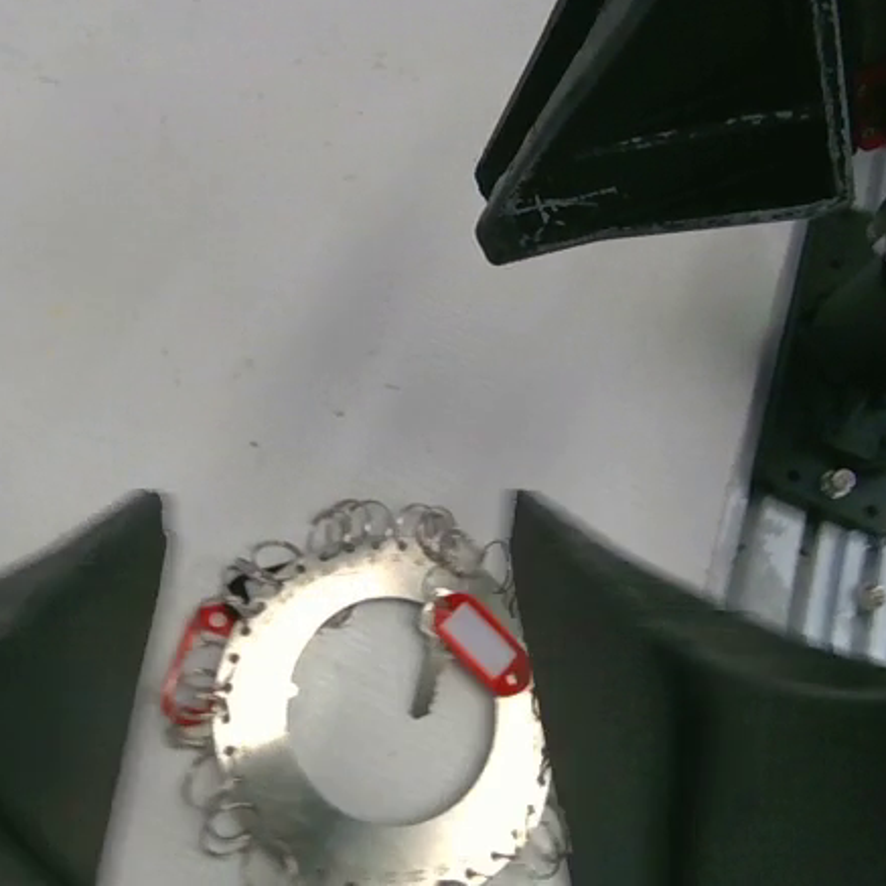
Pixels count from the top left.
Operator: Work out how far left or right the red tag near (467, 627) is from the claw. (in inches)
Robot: right by 2.1in
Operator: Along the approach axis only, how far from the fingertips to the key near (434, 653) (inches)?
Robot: 2.1in
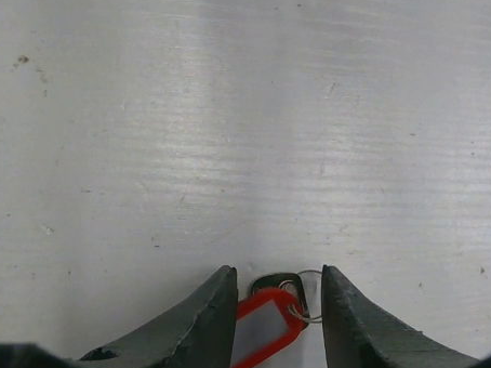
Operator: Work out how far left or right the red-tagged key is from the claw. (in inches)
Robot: left by 0.2in
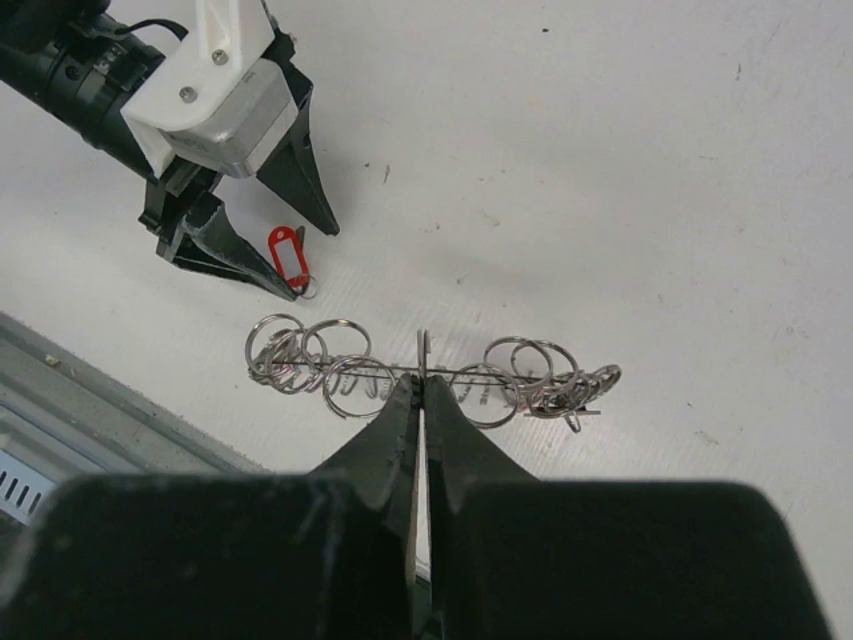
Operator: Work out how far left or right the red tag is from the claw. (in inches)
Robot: left by 4.1in
